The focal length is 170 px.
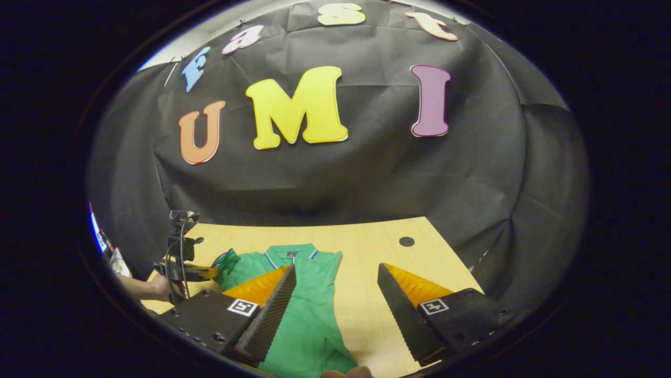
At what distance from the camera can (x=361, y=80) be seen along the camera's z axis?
0.42 meters

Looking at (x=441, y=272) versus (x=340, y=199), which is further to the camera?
(x=340, y=199)

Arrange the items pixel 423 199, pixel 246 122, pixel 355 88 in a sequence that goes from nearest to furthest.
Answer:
pixel 355 88
pixel 246 122
pixel 423 199

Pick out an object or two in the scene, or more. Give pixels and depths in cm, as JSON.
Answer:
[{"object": "shirt", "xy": [309, 315], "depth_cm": 28.0}]

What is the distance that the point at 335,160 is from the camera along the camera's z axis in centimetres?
55.8

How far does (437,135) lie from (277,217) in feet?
2.39

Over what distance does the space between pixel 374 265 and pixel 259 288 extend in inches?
15.89

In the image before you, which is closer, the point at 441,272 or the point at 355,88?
the point at 441,272

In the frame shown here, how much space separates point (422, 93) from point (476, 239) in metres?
0.68

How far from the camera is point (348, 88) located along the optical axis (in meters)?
0.44

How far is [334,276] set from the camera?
0.40 m

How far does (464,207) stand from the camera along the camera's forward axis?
0.53 m

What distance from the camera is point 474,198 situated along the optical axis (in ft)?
1.61

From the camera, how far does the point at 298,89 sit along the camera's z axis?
0.45 metres

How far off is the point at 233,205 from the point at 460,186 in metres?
0.97

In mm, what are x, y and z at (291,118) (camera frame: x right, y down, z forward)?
(-149, -284, 497)

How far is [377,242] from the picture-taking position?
527mm

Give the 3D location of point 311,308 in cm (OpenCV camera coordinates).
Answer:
(-5.8, 30.2, 29.8)
